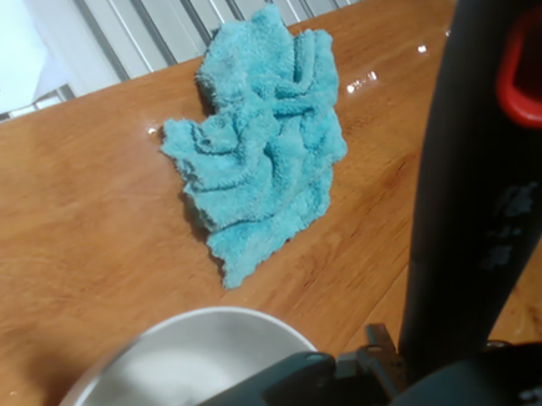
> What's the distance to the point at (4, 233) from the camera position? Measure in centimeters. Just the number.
33.4
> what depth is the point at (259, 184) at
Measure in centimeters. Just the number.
41.9
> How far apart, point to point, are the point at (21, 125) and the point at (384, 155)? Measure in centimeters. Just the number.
33.5
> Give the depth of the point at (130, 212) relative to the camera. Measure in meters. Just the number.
0.383
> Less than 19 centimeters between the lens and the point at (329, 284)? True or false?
false
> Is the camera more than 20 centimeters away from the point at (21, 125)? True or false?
true
